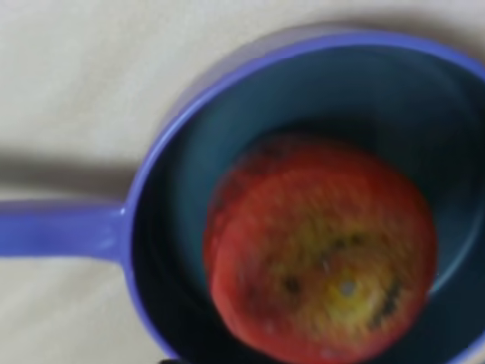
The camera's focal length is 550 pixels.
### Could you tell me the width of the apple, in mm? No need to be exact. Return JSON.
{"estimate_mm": 69}

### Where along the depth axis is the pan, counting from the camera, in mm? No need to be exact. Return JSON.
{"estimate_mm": 156}

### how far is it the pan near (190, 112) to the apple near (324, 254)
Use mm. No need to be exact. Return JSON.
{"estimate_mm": 55}

